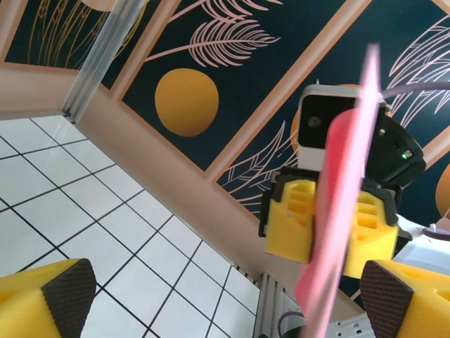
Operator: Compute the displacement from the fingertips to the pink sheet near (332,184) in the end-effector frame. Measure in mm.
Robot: It needs 52 mm to the right, 5 mm up and 52 mm forward.
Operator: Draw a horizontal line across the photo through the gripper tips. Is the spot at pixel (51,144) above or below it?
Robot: In the photo, the spot at pixel (51,144) is above the gripper tips.
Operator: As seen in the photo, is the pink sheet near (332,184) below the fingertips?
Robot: No.
